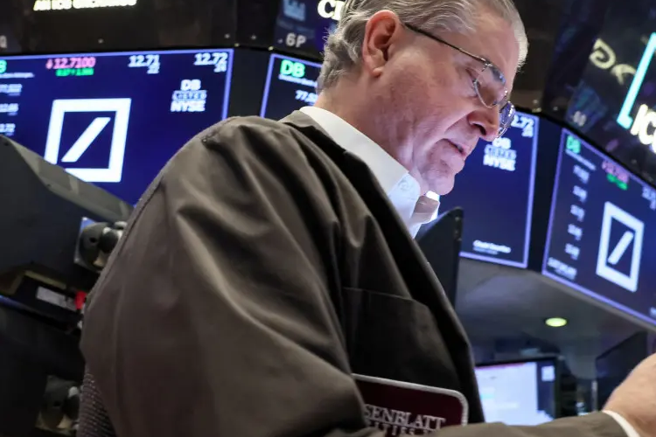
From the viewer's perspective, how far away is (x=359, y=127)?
47.2 inches

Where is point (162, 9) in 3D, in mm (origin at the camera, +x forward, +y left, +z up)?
(3502, 776, 980)

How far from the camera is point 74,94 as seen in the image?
356 cm

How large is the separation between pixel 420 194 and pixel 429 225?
2.65ft

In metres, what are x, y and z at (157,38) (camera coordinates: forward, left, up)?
(3.53, 0.81, 0.85)

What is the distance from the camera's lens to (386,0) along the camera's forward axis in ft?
4.15

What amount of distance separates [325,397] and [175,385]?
128mm

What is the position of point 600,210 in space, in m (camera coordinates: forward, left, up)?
(3.95, -1.44, 0.04)

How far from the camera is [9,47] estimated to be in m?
3.69

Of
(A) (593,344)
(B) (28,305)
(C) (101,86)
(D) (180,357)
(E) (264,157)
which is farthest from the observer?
(A) (593,344)

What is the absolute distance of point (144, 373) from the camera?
634mm

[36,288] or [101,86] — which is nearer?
[36,288]

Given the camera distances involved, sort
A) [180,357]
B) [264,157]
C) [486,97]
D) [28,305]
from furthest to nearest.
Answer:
[28,305] > [486,97] > [264,157] > [180,357]

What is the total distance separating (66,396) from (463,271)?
242 cm

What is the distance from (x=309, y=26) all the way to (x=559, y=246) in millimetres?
1632

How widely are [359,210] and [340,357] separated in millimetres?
236

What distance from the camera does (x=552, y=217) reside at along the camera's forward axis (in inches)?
145

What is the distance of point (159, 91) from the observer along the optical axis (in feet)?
11.4

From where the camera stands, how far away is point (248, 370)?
590 mm

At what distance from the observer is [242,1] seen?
11.3ft

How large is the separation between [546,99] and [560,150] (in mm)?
268

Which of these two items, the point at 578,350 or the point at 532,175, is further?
the point at 578,350

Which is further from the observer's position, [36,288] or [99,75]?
[99,75]
